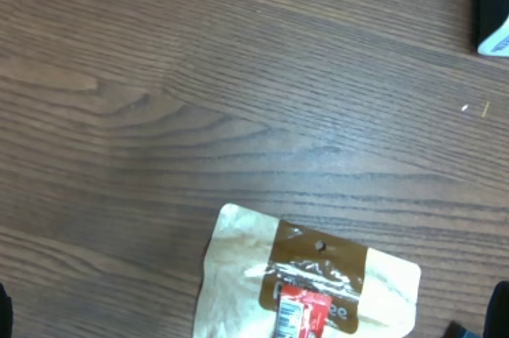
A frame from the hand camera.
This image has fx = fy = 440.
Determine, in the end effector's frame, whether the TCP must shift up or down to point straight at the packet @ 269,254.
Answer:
down
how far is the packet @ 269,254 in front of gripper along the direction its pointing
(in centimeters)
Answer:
18.1 centimeters
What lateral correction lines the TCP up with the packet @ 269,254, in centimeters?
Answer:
right by 1.9 centimeters
